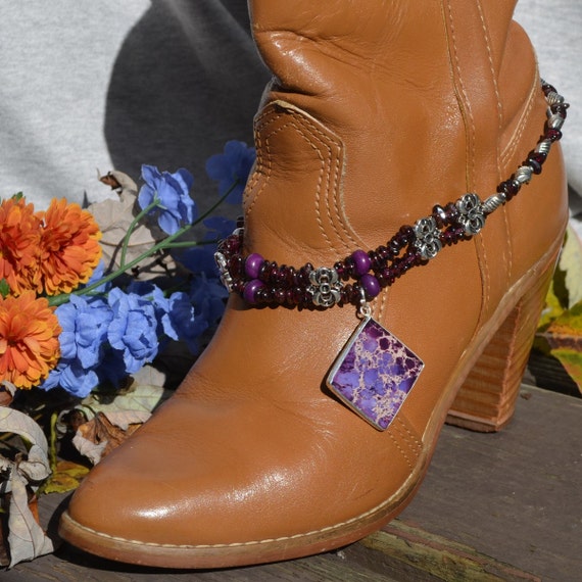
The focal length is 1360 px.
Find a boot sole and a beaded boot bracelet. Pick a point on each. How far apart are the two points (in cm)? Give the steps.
Boot sole: at (353, 525), depth ~ 54.8 cm
Beaded boot bracelet: at (371, 271), depth ~ 55.7 cm
Offset in the image plane ~ 10.3 cm
Depth offset = 55.7 - 54.8 = 0.9 cm
Distance = sqrt(offset in the image plane**2 + depth offset**2) = sqrt(10.3**2 + 0.9**2) = 10.3 cm
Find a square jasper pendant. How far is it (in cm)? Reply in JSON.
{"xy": [375, 374], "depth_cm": 55.3}
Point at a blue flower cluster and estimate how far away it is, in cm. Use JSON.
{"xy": [147, 305], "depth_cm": 65.1}
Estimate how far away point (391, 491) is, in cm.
56.2
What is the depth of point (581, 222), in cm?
87.7
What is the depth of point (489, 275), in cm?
59.4
